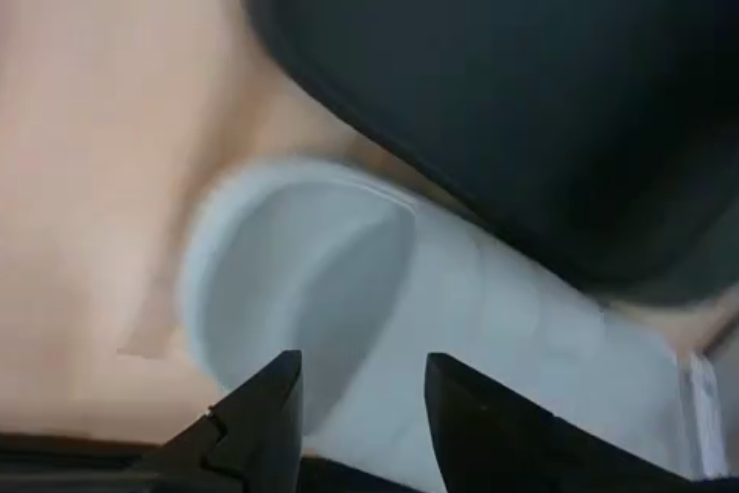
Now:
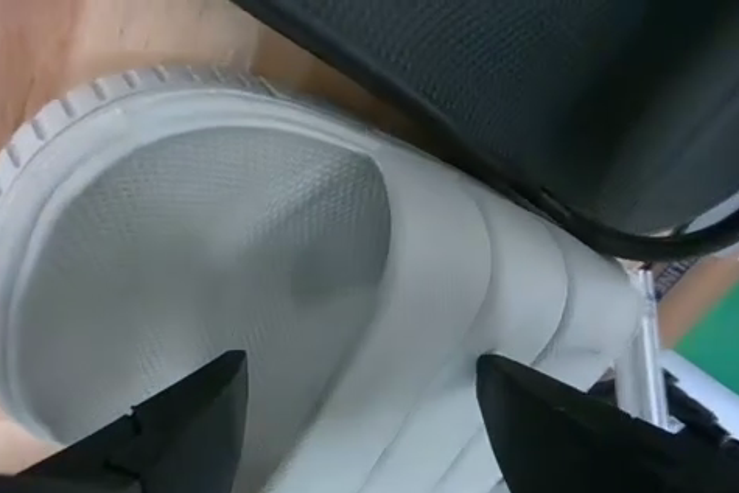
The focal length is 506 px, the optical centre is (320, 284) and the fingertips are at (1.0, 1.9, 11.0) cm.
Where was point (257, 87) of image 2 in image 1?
[346, 164]
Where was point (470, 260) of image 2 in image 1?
[462, 281]
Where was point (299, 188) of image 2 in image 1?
[362, 225]
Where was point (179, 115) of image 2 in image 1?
[298, 175]
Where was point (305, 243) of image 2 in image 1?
[366, 258]
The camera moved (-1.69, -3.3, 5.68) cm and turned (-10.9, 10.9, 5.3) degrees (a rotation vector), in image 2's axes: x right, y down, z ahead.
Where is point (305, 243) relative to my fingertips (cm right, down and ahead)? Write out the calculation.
Same point in image 1: (366, 258)
Lens distortion: small
Without the rotation = (366, 258) rotated by (10.9, -10.9, -5.3) degrees = (262, 159)
Parallax in y = 159 - 243 = -84 px
Pixels from centre = 159 - 284 = -125 px
Depth = (focal length * move down - pixels from centre * move ahead) / parallax = (506 * (-3.3) - (-125) * 5.68) / (-84) = (-1669.8 - (-710)) / (-84) = -959.8 / (-84) = 11.4 cm
Right of the camera = (x - centre x) * depth / focal length = (305 - 320) * 11.4 / 506 = -0.3 cm
Down from the camera = (y - centre y) * depth / focal length = (243 - 284) * 11.4 / 506 = -0.9 cm
From the fingertips = (right, down, depth) - fingertips = (-0.3, -0.9, 11.4) - (1.0, 1.9, 11.0) = (-1.3, -2.8, 0.4) cm
Would the fingertips close on that exact spot? no
